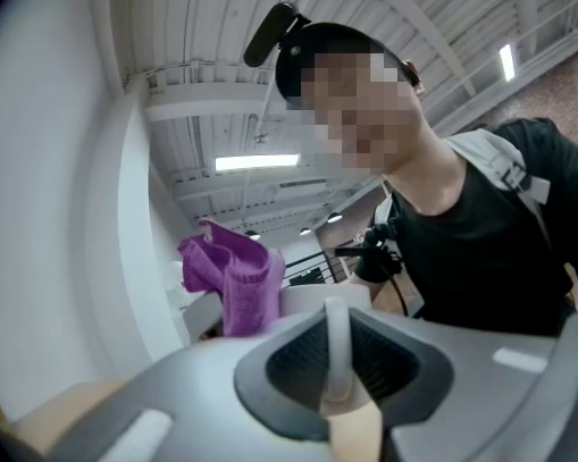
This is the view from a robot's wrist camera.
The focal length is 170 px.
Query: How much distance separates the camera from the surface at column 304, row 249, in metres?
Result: The depth is 5.940m.
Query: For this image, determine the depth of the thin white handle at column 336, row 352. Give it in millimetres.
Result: Somewhere near 90mm.
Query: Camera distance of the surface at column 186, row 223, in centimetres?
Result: It's roughly 386.8cm from the lens.
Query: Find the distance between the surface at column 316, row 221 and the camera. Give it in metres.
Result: Approximately 6.141m.
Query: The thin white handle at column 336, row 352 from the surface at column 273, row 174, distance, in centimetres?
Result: Roughly 390.0cm in a straight line.
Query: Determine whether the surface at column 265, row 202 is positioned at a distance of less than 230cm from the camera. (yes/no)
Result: no
